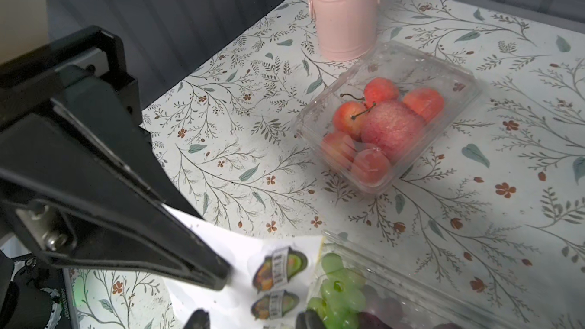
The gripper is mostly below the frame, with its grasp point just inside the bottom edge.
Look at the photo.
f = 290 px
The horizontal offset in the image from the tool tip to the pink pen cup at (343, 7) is 11.7 centimeters right.
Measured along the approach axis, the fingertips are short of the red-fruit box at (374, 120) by 25.1 centimeters.
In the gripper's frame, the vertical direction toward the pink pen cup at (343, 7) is up.
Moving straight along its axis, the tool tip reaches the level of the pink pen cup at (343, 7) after 39.1 centimeters.
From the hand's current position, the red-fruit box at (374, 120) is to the right.
